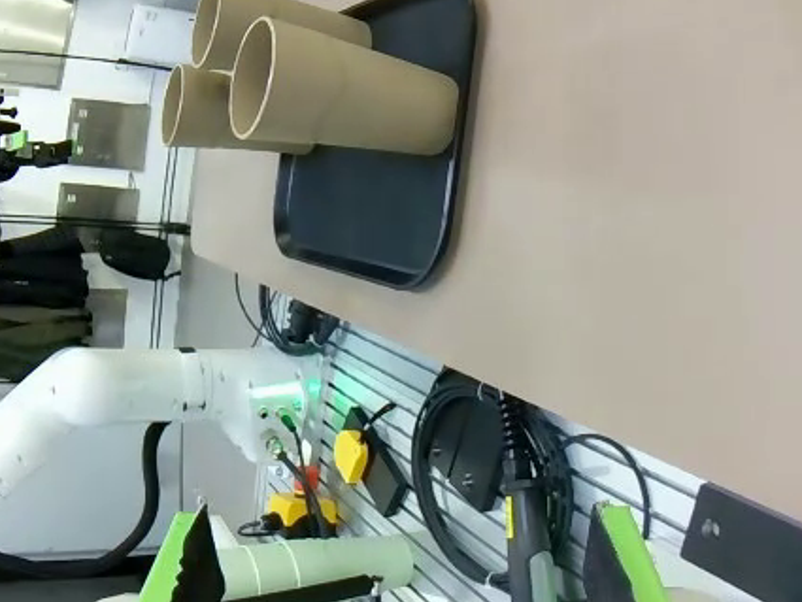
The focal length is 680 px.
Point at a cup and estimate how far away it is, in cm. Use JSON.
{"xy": [302, 87], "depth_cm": 42.3}
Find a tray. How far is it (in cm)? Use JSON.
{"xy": [357, 212], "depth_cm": 63.6}
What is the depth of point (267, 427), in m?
1.016
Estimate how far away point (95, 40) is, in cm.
374.8
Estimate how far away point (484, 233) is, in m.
0.479
